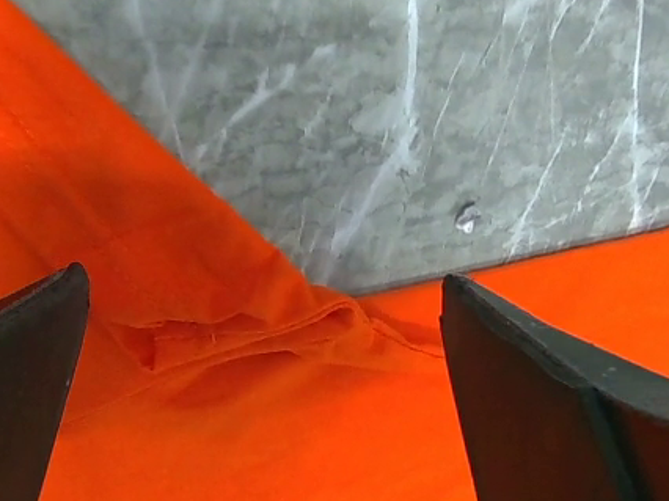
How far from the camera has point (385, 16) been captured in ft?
0.652

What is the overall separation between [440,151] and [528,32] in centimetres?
5.5

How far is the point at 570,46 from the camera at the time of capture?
0.777 feet

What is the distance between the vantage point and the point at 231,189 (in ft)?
0.629

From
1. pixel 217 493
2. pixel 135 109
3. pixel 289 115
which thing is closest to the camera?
pixel 135 109

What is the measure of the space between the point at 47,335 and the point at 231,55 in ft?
0.324

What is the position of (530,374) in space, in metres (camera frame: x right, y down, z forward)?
(0.030, 0.019, 0.098)

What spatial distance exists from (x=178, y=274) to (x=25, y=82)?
0.220ft

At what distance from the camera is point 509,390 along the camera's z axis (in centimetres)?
10.7

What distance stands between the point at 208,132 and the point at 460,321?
0.313ft

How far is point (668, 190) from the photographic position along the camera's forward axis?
285 millimetres

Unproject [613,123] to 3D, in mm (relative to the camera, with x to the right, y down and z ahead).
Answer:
(114, -53, 258)

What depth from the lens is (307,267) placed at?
0.212 m

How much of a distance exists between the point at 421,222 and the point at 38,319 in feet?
0.474

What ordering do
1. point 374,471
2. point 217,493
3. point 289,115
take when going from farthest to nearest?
point 374,471
point 217,493
point 289,115

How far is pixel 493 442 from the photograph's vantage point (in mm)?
115

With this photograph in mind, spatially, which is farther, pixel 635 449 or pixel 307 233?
pixel 307 233

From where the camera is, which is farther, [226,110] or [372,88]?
[372,88]

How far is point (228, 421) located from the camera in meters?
0.212

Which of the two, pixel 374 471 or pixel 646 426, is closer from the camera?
pixel 646 426

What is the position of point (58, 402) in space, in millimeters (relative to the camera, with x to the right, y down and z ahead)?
(-59, 33, 130)

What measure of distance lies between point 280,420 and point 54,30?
0.147 m

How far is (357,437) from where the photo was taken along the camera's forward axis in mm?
240
